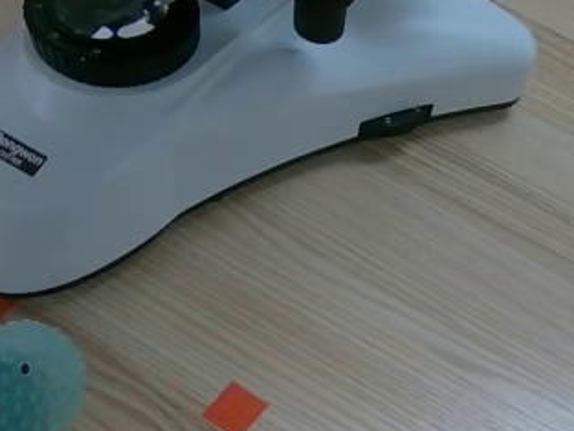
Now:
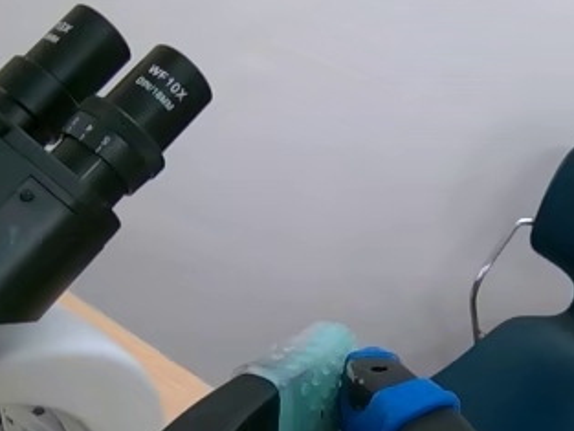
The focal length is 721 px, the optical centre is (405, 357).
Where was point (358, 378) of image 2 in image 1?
on the gripper
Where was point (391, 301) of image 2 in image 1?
out of view
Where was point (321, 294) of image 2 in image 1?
out of view
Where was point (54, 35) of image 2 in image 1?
out of view
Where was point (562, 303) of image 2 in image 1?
out of view
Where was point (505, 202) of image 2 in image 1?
out of view
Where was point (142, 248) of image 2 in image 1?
out of view
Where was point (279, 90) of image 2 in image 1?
out of view
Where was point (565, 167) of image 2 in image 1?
out of view
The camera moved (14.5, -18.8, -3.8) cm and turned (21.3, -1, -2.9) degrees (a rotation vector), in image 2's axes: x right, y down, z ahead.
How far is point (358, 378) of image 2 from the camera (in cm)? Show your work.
Match in image 1: it moves with the camera, so can't triangulate
Depth by eye ≈ 11.2 cm
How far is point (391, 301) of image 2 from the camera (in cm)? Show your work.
Match in image 1: out of view, so can't triangulate
Depth by eye ≈ 136.5 cm
